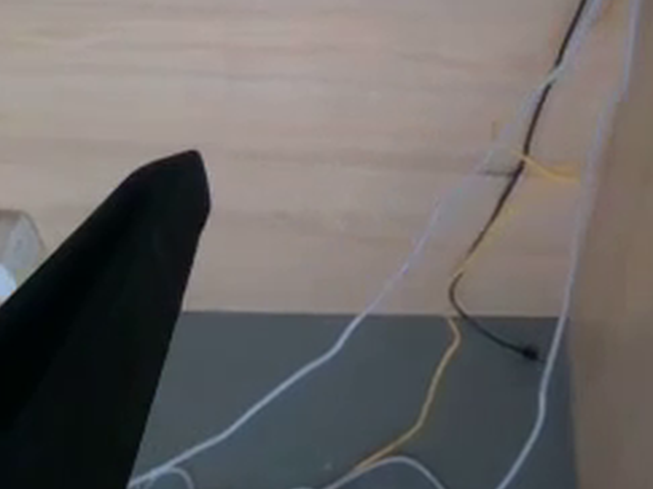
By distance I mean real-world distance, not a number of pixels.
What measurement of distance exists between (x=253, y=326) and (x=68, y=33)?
19.38 inches

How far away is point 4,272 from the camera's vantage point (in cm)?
115.6

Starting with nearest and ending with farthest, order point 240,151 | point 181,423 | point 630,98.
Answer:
point 630,98 → point 240,151 → point 181,423

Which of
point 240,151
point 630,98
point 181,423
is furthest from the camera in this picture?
point 181,423

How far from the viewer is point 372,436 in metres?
1.181

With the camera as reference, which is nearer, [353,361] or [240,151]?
[240,151]

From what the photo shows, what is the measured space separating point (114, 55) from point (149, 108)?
0.078m

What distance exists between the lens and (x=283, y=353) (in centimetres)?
126.9

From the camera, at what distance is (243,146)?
1.074 m

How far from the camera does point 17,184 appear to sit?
1162 mm

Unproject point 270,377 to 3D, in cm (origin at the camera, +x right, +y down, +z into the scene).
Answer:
(-6.9, 18.1, 125.2)

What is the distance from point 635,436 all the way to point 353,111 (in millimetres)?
462

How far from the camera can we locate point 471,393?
1.198 metres

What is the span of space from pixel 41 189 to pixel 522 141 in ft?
1.926

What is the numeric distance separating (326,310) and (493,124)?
16.50 inches

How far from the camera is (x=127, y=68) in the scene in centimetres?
100.5

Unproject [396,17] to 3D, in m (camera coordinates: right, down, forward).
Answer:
(0.073, -0.229, 0.908)

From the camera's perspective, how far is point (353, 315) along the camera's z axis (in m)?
1.295

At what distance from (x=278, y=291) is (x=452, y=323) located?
247 millimetres

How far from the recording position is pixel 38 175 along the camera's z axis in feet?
3.773

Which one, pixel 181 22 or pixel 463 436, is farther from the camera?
pixel 463 436

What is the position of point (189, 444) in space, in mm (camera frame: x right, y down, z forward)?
(-167, 258, 1211)

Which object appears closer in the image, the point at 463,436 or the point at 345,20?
the point at 345,20
